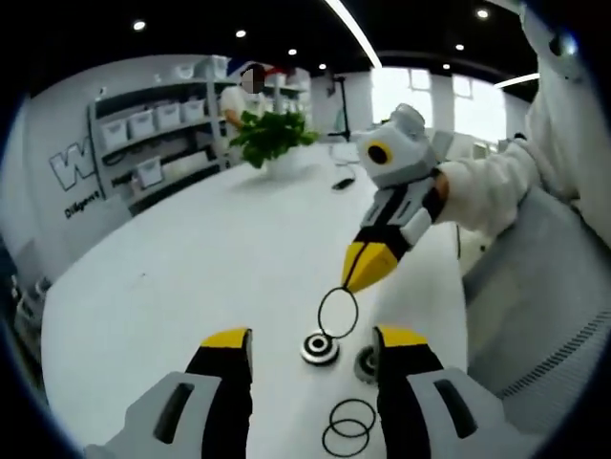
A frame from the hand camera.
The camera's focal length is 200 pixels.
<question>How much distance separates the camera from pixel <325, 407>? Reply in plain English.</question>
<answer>Close to 0.145 metres.</answer>
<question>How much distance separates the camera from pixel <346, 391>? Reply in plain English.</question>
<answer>Close to 0.158 metres.</answer>
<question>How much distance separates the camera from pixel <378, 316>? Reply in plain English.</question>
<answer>Close to 0.236 metres.</answer>
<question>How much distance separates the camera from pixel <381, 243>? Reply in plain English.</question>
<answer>Close to 0.166 metres.</answer>
